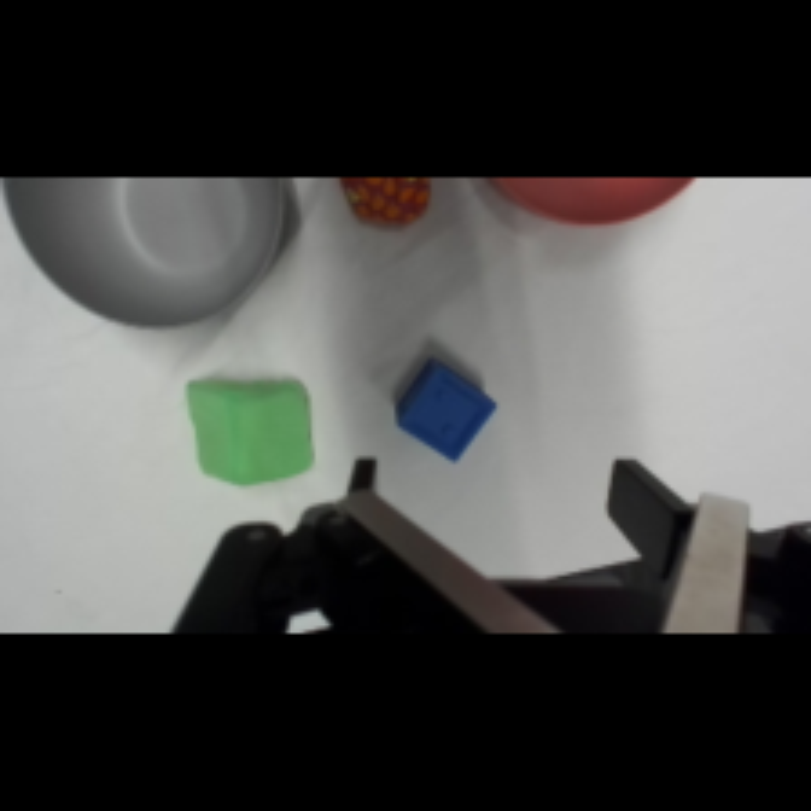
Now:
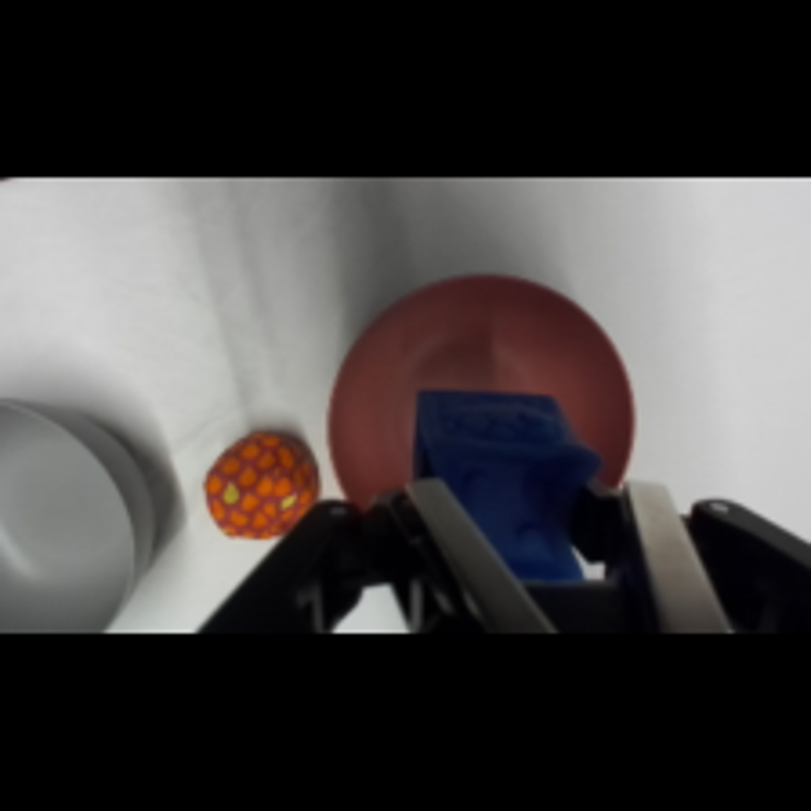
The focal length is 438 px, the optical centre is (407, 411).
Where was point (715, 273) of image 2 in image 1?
out of view
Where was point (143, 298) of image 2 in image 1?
out of view
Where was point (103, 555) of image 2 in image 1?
[222, 261]
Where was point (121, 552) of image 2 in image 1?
[240, 256]
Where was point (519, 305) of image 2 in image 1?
out of view
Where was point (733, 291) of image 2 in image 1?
out of view
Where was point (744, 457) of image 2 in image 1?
out of view
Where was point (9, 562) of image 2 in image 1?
[135, 265]
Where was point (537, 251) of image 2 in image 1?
out of view
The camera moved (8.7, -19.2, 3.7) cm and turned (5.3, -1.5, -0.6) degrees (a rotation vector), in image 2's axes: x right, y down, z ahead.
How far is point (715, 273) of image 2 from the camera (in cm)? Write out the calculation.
Match in image 1: out of view, so can't triangulate
Estimated depth ≈ 29.4 cm
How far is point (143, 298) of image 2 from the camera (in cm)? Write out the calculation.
Match in image 1: out of view, so can't triangulate
Estimated depth ≈ 29.5 cm
